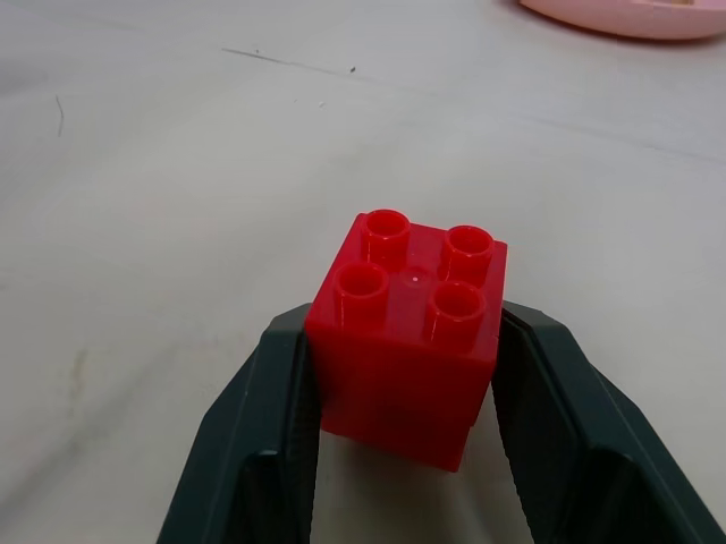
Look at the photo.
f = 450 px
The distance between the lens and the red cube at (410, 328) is 7 centimeters.
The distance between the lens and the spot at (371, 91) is 21 centimeters.
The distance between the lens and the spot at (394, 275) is 8 centimeters.
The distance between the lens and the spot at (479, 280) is 8 centimeters.
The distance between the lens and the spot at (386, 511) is 8 centimeters.
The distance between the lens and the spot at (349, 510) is 8 centimeters.
